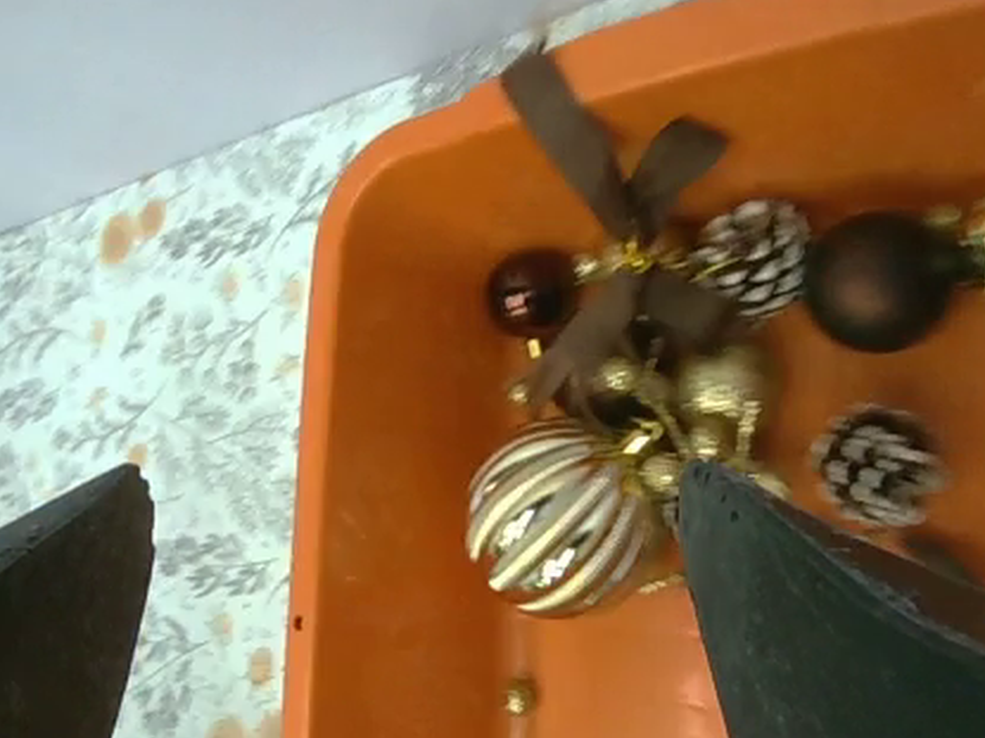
**The pine cone at <874, 459> — left of the gripper or not?**
Nope.

**Lateral offset, tool tip to the dark ball at <879, 274>? Reply in plain English.**
Maybe 15 centimeters right.

**Euclidean distance, fingertips → the gold shell ornament at <568, 535>? Reply in plain English.**
Looks like 18 centimeters.

**How far must I push the gripper forward so the fingertips line up with the dark ball at <879, 274>? Reply in plain English.**
Around 13 centimeters to go.

**how far forward along the gripper's pointing direction is the pine cone at <874, 459> relative to the finger tips
Reply in plain English.**
8 centimeters forward.

